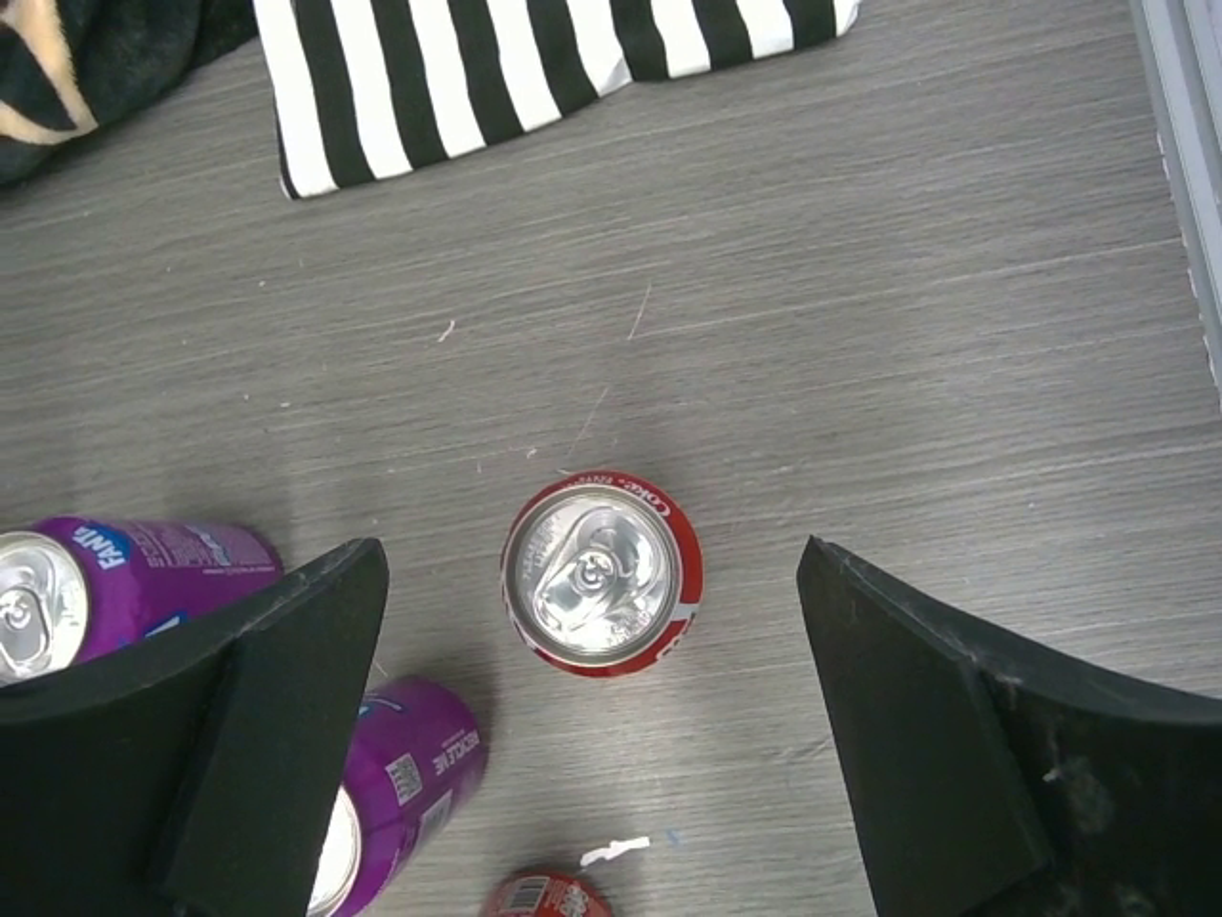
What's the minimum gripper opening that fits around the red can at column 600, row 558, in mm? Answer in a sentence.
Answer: The red can at column 600, row 558 is approximately 60 millimeters in width.
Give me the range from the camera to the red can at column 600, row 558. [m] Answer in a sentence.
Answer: From the lens, the red can at column 600, row 558 is about 0.223 meters away.
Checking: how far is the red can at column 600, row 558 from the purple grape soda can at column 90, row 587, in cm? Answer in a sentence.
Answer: As the crow flies, the red can at column 600, row 558 to the purple grape soda can at column 90, row 587 is 17.2 centimeters.
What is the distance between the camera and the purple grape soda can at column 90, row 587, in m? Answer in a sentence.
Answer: The purple grape soda can at column 90, row 587 lies at roughly 0.247 meters from the camera.
